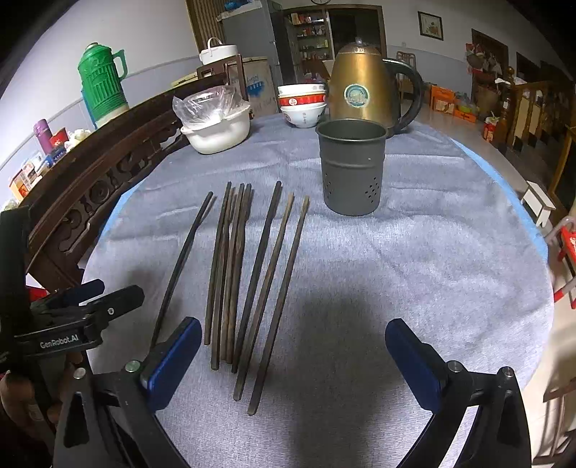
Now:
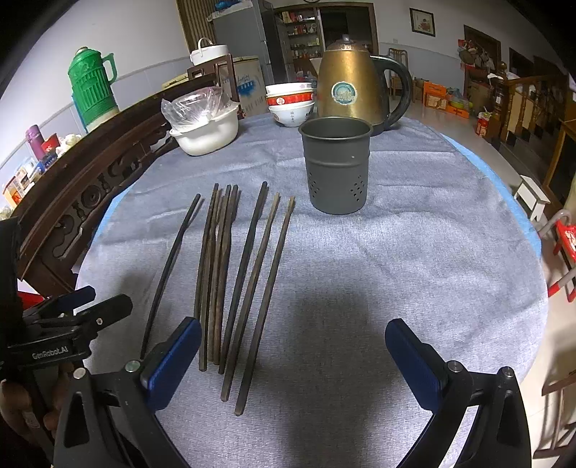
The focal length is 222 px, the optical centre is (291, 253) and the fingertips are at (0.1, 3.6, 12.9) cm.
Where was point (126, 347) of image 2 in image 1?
[133, 344]
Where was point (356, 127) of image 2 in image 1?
[372, 130]
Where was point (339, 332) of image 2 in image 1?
[353, 332]
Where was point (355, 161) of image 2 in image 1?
[370, 163]
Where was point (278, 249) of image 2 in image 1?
[294, 249]
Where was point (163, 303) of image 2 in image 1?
[174, 300]
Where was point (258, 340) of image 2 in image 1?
[273, 339]
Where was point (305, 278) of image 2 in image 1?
[320, 278]
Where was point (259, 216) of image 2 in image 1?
[273, 216]
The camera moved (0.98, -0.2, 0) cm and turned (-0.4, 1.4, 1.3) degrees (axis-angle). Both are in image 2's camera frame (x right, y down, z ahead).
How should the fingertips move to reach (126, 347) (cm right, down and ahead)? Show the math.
Match in image 1: (133, 344)
Lens distortion: too large to triangulate
Depth by eye ≈ 18.5 cm
Right of the camera ≈ -18.8 cm
Down from the camera ≈ 10.7 cm
Offset = (right, down, depth) - fingertips = (-18.8, 10.7, 18.5) - (0.1, 3.6, 12.9) = (-18.9, 7.1, 5.6) cm
If I closed now, would that point be between the fingertips? no
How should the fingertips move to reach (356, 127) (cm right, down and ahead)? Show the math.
Match in image 1: (372, 130)
Lens distortion: too large to triangulate
Depth by eye ≈ 22.0 cm
Right of the camera ≈ 7.6 cm
Down from the camera ≈ -14.6 cm
Offset = (right, down, depth) - fingertips = (7.6, -14.6, 22.0) - (0.1, 3.6, 12.9) = (7.5, -18.2, 9.1) cm
If I closed now, would that point be between the fingertips? no
